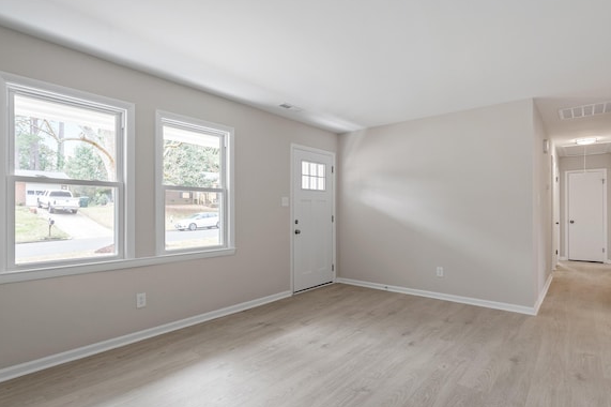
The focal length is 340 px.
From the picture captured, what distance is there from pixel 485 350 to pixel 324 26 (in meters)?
2.91

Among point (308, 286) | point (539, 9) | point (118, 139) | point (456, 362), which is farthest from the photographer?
point (308, 286)

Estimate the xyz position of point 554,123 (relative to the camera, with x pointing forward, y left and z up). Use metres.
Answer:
(4.77, -3.61, 1.15)

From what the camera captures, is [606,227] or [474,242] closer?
[474,242]

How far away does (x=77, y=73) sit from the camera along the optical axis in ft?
9.42

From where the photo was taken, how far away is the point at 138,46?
2800mm

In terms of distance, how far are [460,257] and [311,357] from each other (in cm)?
258

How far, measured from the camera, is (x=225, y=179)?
402 centimetres

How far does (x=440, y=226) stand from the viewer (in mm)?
4538

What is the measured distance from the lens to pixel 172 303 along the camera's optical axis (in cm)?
344

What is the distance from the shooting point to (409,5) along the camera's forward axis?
7.12 ft

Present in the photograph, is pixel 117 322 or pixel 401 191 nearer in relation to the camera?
pixel 117 322

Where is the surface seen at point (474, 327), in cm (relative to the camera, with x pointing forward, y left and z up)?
(337, -174, -127)

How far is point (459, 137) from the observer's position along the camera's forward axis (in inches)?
173

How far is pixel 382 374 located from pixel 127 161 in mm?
2810

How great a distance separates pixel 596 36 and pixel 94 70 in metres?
3.98

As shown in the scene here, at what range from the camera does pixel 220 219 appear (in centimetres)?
399

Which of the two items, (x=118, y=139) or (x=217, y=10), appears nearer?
(x=217, y=10)

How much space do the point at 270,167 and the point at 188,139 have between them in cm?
114

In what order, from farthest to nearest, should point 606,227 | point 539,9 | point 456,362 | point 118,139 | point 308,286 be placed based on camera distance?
point 606,227 > point 308,286 > point 118,139 > point 456,362 > point 539,9

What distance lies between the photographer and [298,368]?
2.57m

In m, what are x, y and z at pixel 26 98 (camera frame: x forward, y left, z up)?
(2.67, 2.10, 0.79)

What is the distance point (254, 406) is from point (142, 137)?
8.26 feet
